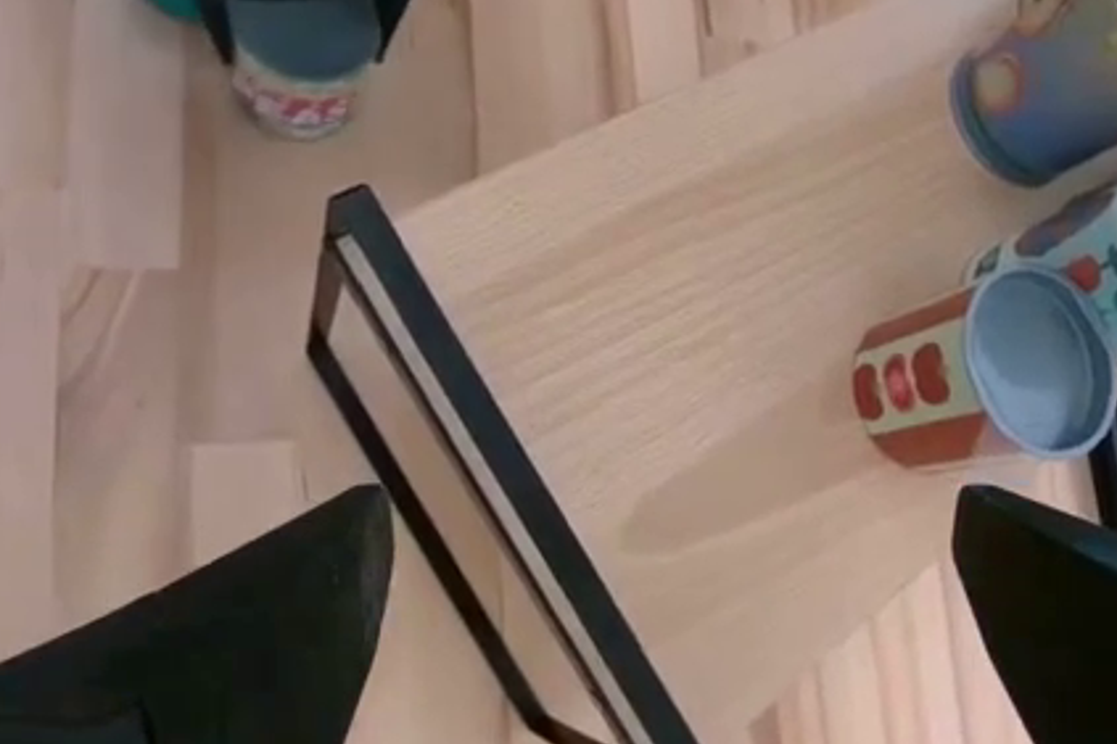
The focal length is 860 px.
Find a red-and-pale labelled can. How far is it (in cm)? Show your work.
Position in the image: (986, 373)
Edges: (855, 381), (1110, 357)
Size in pixels = √((1110 − 855)² + (381 − 357)²) = 256 px
Actual size ≈ 8.4 cm
Depth = focal length × actual size / size in pixels = 860 × 8.4 / 256 = 28.2 cm
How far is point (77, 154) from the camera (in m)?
0.373
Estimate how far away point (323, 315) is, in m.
0.339
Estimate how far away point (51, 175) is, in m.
0.368
